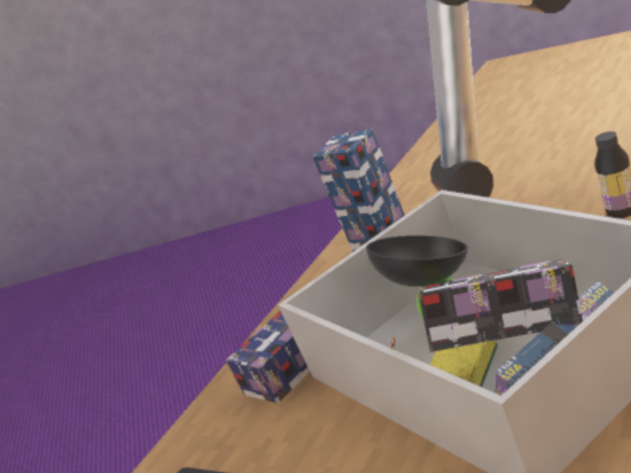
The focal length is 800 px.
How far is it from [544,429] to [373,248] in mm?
379

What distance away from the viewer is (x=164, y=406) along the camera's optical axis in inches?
109.08

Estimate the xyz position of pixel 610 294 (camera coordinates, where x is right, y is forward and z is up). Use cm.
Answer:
(31.4, 82.3, -6.1)

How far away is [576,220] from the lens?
0.927m

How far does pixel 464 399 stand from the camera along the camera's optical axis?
743 mm

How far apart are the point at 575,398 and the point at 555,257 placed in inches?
11.43

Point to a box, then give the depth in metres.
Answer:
(500,304), 0.814 metres

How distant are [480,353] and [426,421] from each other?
11.9 centimetres

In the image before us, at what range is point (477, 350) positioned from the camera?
918mm

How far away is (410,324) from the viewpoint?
108.1 cm

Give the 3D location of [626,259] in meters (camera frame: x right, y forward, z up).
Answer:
(0.360, 0.893, -0.026)

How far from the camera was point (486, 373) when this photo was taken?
3.018ft

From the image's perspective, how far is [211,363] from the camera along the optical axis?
2.905 meters

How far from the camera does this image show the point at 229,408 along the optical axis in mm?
1082
